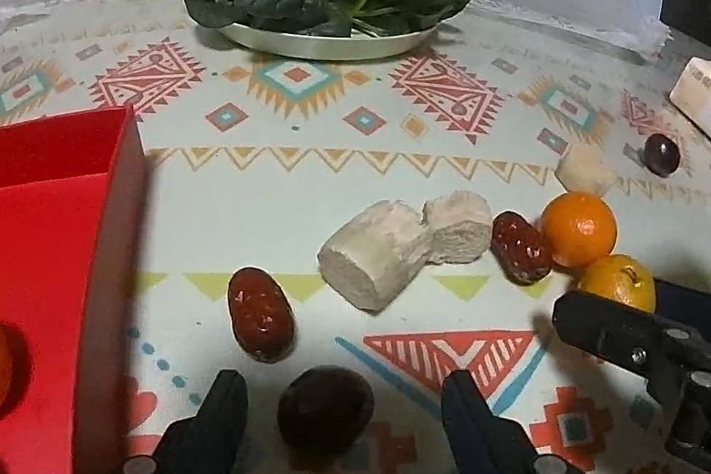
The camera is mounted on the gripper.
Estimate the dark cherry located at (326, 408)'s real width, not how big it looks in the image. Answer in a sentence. It measures about 24 mm.
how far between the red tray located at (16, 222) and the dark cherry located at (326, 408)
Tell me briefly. Close to 156 mm.
